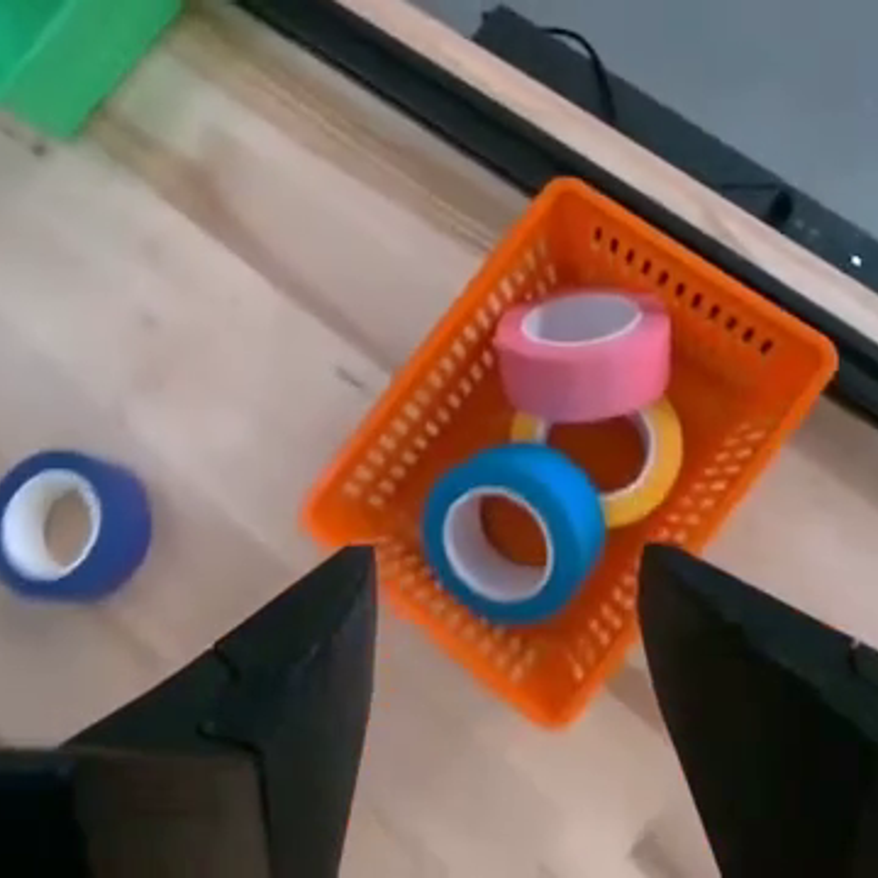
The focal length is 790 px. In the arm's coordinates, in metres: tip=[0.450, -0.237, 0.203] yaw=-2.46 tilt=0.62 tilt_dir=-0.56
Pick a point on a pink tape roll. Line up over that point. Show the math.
Pink tape roll: pixel (584, 342)
Going straight down, the gripper lands at: (585, 602)
Offset right in the picture ~ 0.004 m
Offset up in the picture ~ 0.083 m
Picture right, in the arm's axes = (cos(yaw), sin(yaw)) = (cos(-2.46), sin(-2.46)) = (-0.777, -0.630)
Picture up, in the arm's axes = (-sin(yaw), cos(yaw)) = (0.630, -0.777)
Move = offset right * picture right + offset up * picture up = 0.004 * (-0.777, -0.630) + 0.083 * (0.630, -0.777) = (0.049, -0.067) m
Goal = tip + move = (0.450, -0.237) + (0.049, -0.067) = (0.499, -0.304) m
Length of the move = sqrt(0.049**2 + (-0.067)**2) = 0.083 m
Lined up before moving (within 0.02 m)? 0.083 >= 0.02, so no
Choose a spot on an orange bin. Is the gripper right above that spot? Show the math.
Orange bin: pixel (752, 357)
Going straight down, the gripper lands at: (585, 602)
Offset right in the picture ~ 0.060 m
Offset up in the picture ~ 0.082 m
Picture right, in the arm's axes = (cos(yaw), sin(yaw)) = (cos(-2.46), sin(-2.46)) = (-0.777, -0.630)
Picture up, in the arm's axes = (-sin(yaw), cos(yaw)) = (0.630, -0.777)
Move = offset right * picture right + offset up * picture up = 0.060 * (-0.777, -0.630) + 0.082 * (0.630, -0.777) = (0.005, -0.102) m
Goal = tip + move = (0.450, -0.237) + (0.005, -0.102) = (0.455, -0.339) m
Length of the move = sqrt(0.005**2 + (-0.102)**2) = 0.102 m
Lined up (within 0.02 m)? 0.102 >= 0.02, so no
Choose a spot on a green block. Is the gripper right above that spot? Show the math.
Green block: pixel (35, 57)
Going straight down, the gripper lands at: (585, 602)
Offset right in the picture ~ -0.220 m
Offset up in the picture ~ 0.224 m
Picture right, in the arm's axes = (cos(yaw), sin(yaw)) = (cos(-2.46), sin(-2.46)) = (-0.777, -0.630)
Picture up, in the arm's axes = (-sin(yaw), cos(yaw)) = (0.630, -0.777)
Move = offset right * picture right + offset up * picture up = -0.220 * (-0.777, -0.630) + 0.224 * (0.630, -0.777) = (0.312, -0.035) m
Goal = tip + move = (0.450, -0.237) + (0.312, -0.035) = (0.762, -0.272) m
Length of the move = sqrt(0.312**2 + (-0.035)**2) = 0.314 m
Lined up (within 0.02 m)? 0.314 >= 0.02, so no
